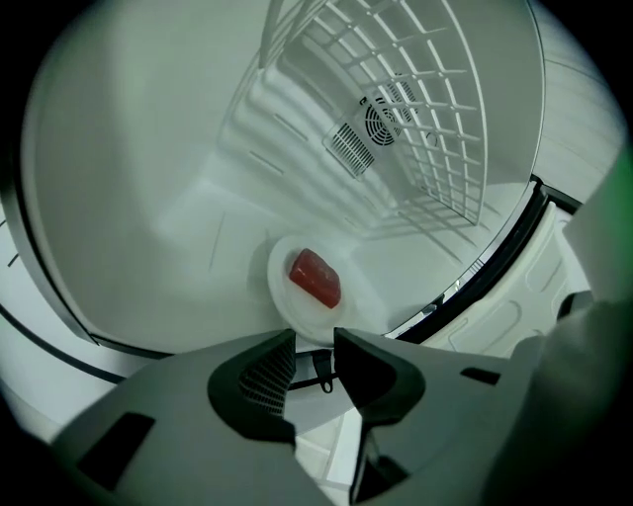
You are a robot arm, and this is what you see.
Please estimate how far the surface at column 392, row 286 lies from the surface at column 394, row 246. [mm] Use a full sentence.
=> The direct distance between the surface at column 392, row 286 and the surface at column 394, row 246 works out to 85 mm.
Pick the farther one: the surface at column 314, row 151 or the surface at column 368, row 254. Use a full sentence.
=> Checking the surface at column 314, row 151 against the surface at column 368, row 254, the farther from the camera turns out to be the surface at column 368, row 254.
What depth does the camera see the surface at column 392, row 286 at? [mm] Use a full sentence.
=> The camera sees the surface at column 392, row 286 at a depth of 278 mm.
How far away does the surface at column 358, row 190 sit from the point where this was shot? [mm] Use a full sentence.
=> The distance from the camera to the surface at column 358, row 190 is 266 mm.
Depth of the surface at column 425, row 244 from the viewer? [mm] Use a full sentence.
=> From where the picture was taken, the surface at column 425, row 244 is about 252 mm away.
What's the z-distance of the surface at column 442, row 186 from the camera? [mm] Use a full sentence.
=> The camera sees the surface at column 442, row 186 at a depth of 206 mm.
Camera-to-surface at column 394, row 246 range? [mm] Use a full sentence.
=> Measured from the camera, the surface at column 394, row 246 is 300 mm away.
